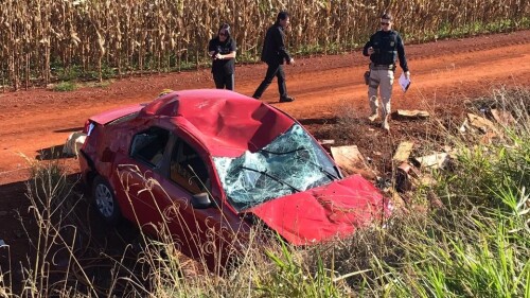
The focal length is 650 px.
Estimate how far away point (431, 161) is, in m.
7.137
